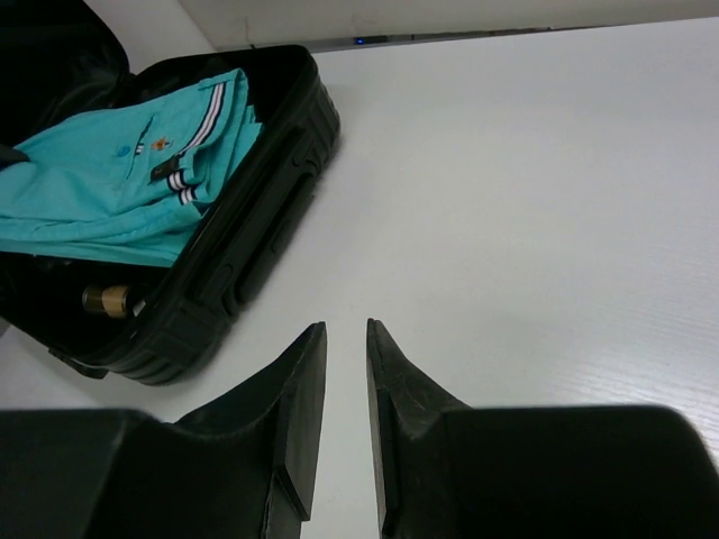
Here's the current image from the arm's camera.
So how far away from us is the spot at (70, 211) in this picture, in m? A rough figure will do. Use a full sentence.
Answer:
Along the camera's viewing axis, the spot at (70, 211) is 0.46m out.
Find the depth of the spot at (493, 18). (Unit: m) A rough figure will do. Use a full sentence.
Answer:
From where the picture was taken, the spot at (493, 18) is about 0.58m away.
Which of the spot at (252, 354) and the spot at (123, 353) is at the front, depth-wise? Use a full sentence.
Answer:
Of the spot at (252, 354) and the spot at (123, 353), nearest the camera position is the spot at (123, 353).
